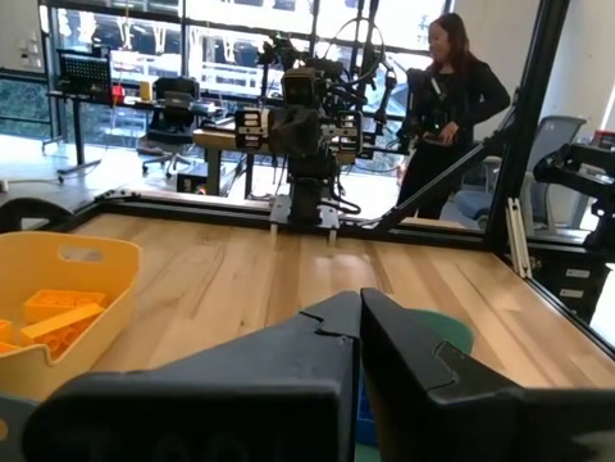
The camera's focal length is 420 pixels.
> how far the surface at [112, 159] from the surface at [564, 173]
4.16 metres or so.
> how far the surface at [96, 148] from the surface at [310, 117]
4.07 metres or so.
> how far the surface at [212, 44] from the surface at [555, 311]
4.03 metres or so.
